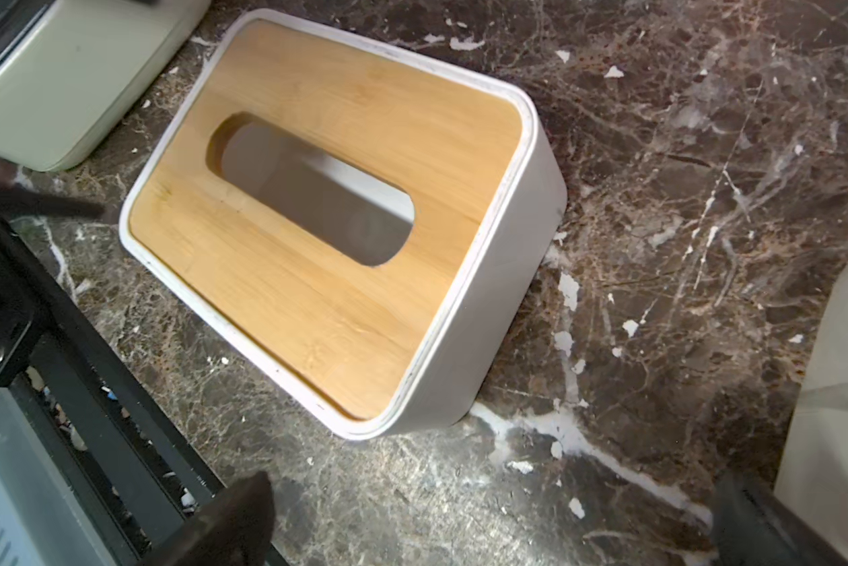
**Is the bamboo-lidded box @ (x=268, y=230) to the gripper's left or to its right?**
Left

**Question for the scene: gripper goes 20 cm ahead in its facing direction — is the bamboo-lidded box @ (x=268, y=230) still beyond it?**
No

